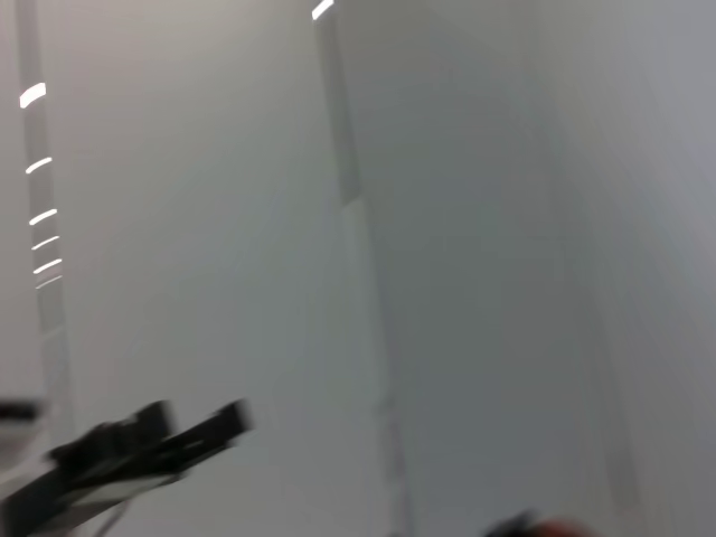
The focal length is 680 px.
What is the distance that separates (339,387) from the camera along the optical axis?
2.988ft

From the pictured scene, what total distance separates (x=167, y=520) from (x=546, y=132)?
23.68 inches

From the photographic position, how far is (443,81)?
0.764 metres

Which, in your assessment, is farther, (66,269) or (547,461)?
(66,269)

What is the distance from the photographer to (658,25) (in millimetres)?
521

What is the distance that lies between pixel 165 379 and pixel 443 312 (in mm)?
345

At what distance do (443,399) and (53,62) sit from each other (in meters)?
0.629

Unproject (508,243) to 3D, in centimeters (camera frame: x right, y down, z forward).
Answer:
(14.2, -2.7, 67.5)

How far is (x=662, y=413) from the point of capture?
0.524 meters

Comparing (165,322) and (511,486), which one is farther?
(165,322)

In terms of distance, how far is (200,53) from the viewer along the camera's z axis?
0.926 metres

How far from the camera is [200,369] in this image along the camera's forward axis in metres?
0.842

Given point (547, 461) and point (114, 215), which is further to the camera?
point (114, 215)

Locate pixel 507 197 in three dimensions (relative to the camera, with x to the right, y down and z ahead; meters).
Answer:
(0.141, -0.073, 0.674)

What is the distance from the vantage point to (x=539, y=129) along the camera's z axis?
63.1 cm

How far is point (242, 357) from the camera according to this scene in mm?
866

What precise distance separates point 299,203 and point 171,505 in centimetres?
41.7

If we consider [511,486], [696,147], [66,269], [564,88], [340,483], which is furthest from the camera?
[340,483]

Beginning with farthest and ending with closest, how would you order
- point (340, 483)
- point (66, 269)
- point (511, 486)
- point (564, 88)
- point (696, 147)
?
point (340, 483) → point (66, 269) → point (511, 486) → point (564, 88) → point (696, 147)

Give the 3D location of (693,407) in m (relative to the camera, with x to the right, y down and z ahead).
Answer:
(0.240, 0.101, 0.501)

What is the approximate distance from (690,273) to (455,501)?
40.1cm

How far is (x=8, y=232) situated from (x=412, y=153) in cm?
47.7

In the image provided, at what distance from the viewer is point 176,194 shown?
873mm
